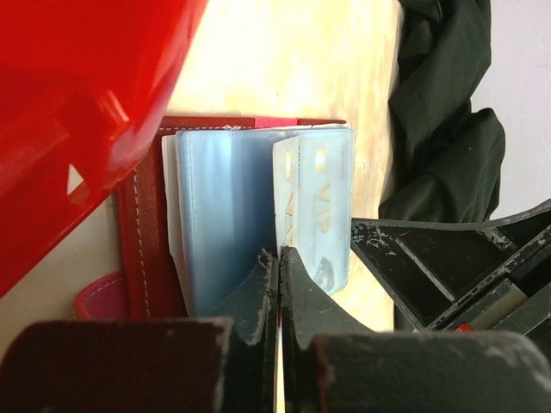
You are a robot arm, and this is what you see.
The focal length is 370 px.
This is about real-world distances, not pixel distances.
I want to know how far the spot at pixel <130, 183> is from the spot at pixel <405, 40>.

roughly 12.2 inches

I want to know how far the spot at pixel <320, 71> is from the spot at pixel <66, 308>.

roughly 6.5 inches

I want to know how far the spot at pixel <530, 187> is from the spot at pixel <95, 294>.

roughly 23.9 inches

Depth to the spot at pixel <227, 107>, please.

roughly 5.4 inches

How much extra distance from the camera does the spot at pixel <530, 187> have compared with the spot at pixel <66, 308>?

roughly 17.3 inches

